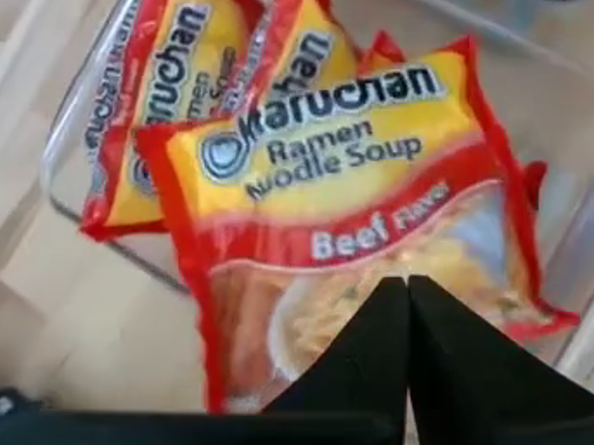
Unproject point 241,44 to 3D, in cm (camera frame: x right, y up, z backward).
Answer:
(-2.6, 8.6, -26.9)

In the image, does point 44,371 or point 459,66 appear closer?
point 459,66

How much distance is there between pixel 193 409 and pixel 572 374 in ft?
0.741

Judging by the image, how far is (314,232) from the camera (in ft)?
0.648

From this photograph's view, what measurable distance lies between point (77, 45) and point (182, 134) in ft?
0.708

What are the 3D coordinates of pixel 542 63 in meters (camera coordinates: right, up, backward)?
(0.137, 0.089, -0.296)

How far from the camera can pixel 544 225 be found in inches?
11.46

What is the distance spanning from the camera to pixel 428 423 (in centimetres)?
8.5

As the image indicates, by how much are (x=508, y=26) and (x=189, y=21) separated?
17.6 cm

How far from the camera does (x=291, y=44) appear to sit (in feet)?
0.777

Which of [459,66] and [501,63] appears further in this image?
[501,63]

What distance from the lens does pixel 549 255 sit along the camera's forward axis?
289 mm

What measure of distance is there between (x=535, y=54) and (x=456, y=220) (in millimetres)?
161

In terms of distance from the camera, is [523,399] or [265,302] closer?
[523,399]

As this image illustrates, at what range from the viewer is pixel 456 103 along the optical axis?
199 millimetres

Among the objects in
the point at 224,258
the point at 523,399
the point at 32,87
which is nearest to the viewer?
the point at 523,399

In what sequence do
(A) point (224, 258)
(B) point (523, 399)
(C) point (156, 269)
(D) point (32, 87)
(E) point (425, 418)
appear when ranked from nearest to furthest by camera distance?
(B) point (523, 399)
(E) point (425, 418)
(A) point (224, 258)
(C) point (156, 269)
(D) point (32, 87)

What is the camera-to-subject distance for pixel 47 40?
395mm

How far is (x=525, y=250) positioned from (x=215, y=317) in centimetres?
11.9

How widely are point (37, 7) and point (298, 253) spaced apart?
314 millimetres

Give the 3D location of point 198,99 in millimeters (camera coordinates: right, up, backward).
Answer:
(-46, 59, -270)

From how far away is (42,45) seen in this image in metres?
0.396

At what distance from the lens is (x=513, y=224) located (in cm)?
19.7
